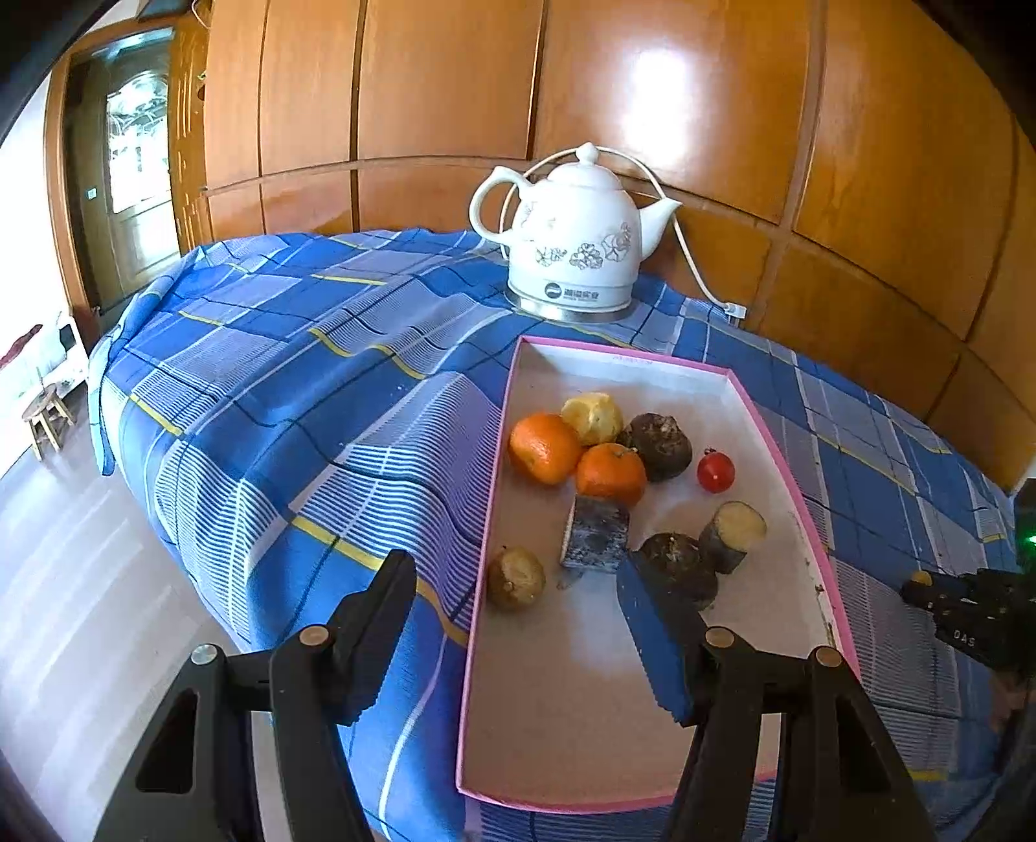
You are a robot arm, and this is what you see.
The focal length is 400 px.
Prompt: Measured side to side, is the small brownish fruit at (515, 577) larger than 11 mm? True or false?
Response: True

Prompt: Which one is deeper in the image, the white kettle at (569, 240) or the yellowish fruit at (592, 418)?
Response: The white kettle is the farther one.

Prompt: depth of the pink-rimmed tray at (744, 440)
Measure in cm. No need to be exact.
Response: Looks like 27 cm.

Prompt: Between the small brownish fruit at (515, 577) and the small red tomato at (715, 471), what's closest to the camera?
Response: The small brownish fruit is nearer.

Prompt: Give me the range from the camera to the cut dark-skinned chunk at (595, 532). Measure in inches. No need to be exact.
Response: About 7 in from the camera.

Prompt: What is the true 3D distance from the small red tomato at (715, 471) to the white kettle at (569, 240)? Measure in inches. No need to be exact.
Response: They're about 11 in apart.

